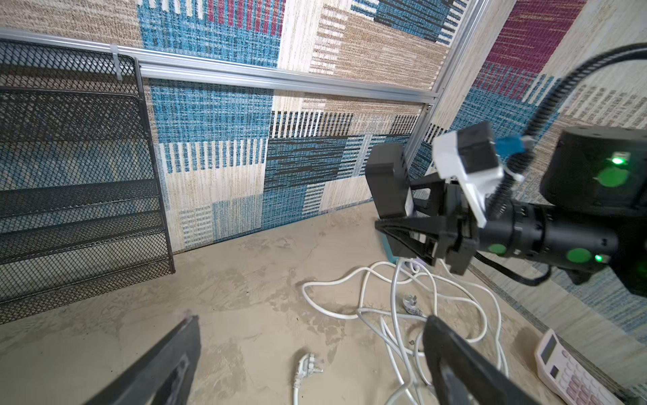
Question: Distance from the strip at (388, 182) to the calculator at (567, 368)?
[A] 0.612 meters [B] 0.972 meters
Answer: [A]

Question: Distance from the spot at (491, 56) to the spot at (411, 42)?
[A] 0.115 meters [B] 0.232 meters
Answer: [B]

Question: Distance from the spot at (345, 141) to the spot at (50, 17)?
[A] 0.313 meters [B] 0.551 meters
Answer: [B]

Question: Distance from the spot at (74, 370) to the spot at (477, 381)?
[A] 0.314 meters [B] 0.519 meters
Answer: [B]

Question: For this image, determine the depth of the spot at (411, 42).
[A] 0.569 meters [B] 0.301 meters
Answer: [A]

Question: What's the distance from my viewpoint to the calculator at (567, 368)?
[A] 0.471 meters [B] 0.923 meters
Answer: [A]

